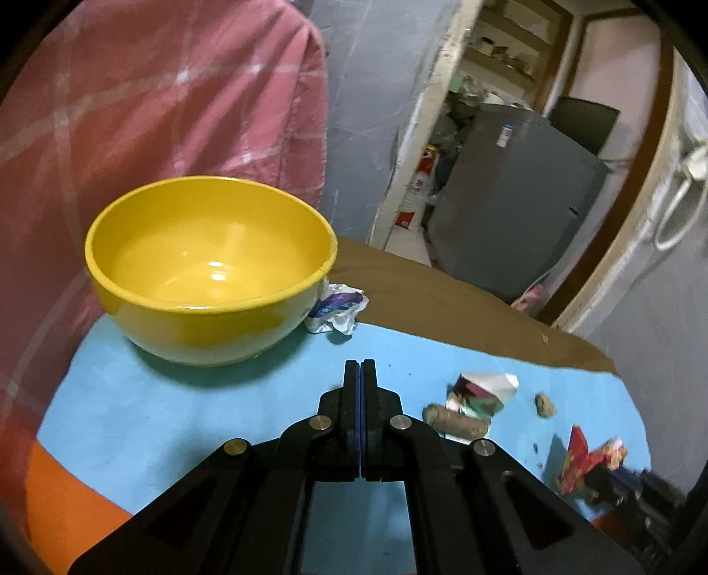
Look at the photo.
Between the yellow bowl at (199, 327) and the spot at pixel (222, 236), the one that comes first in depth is the yellow bowl at (199, 327).
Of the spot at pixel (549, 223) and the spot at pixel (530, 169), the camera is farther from the spot at pixel (549, 223).
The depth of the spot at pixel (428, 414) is one hundred forty-one millimetres.
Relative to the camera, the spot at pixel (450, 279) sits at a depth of two hundred thirty-nine millimetres.
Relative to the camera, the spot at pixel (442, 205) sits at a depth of one thousand two hundred eighty-five millimetres.
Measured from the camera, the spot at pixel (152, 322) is seventy-five millimetres away.
